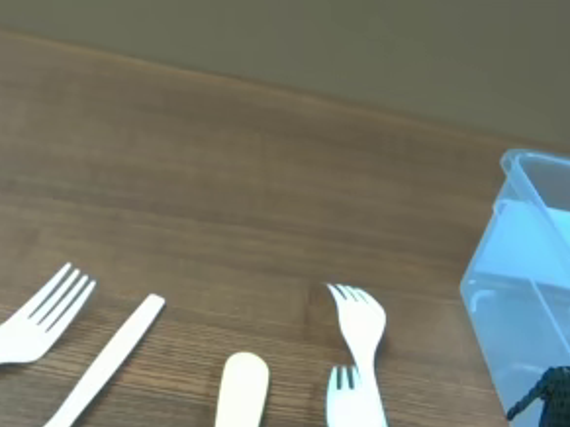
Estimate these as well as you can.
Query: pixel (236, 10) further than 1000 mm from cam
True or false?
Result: false
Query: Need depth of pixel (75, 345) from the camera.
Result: 306 mm
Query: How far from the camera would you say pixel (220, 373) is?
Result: 319 mm
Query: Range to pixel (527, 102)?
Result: 638 mm
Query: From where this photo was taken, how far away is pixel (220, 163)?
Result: 474 mm
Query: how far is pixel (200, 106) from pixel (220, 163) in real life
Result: 88 mm
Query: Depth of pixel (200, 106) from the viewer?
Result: 539 mm
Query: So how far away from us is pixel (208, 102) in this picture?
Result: 550 mm
